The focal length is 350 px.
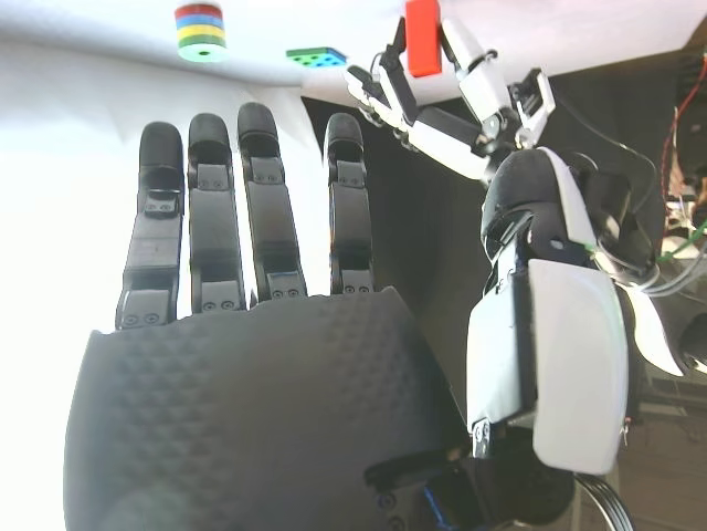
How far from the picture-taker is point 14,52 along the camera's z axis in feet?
1.17

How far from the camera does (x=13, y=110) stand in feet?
1.15

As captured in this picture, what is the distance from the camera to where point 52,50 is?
387 millimetres
